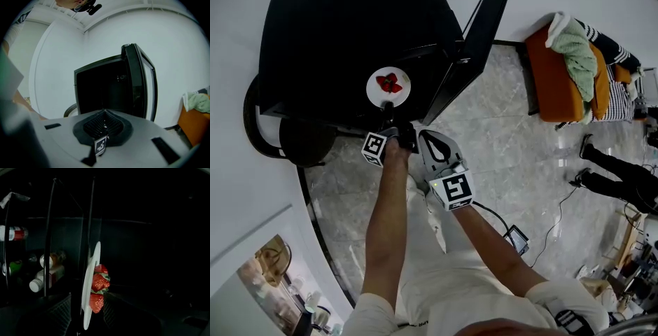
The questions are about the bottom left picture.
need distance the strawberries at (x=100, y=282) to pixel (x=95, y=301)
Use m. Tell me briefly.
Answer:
It's about 0.032m.
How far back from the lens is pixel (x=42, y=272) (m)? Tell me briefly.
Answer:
The depth is 0.296m.
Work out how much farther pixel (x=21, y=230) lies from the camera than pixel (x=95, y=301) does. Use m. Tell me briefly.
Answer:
That's about 0.178m.
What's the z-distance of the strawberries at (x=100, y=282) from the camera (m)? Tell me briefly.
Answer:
It's 0.160m away.
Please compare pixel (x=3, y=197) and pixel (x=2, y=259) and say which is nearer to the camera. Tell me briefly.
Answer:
Pretty sure it's pixel (x=3, y=197).
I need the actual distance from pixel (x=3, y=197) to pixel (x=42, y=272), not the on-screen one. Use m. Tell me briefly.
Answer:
My estimate is 0.276m.
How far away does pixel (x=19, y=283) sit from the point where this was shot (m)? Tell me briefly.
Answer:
It's roughly 0.266m from the lens.
